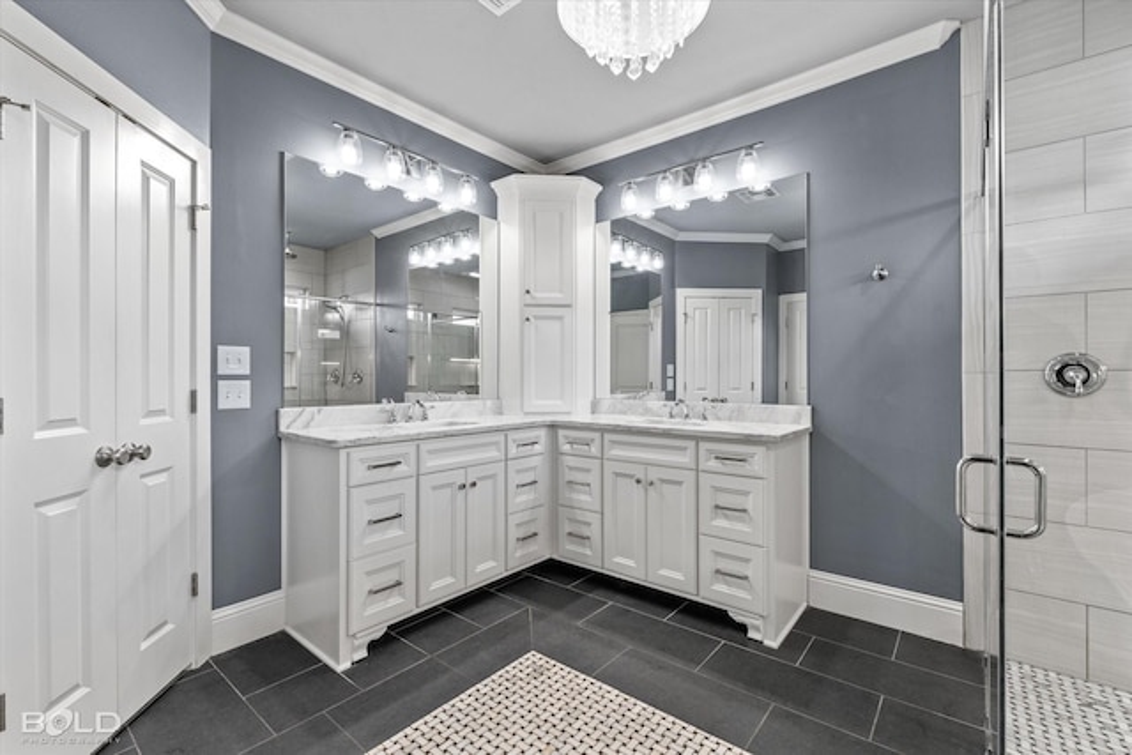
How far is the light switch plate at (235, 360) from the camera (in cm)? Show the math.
Edges: (216, 360), (250, 360)
True size ≈ 14.8 cm
Size in the image = 250 − 216 = 34 px
Focal length ≈ 510 px
Distance from the camera = focal length × true size ÷ size in the image = 510 × 14.8 ÷ 34 = 222.0 cm
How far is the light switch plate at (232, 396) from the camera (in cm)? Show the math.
Edges: (216, 395), (251, 395)
True size ≈ 14.9 cm
Size in the image = 251 − 216 = 35 px
Distance from the camera = focal length × true size ÷ size in the image = 510 × 14.9 ÷ 35 = 217.1 cm
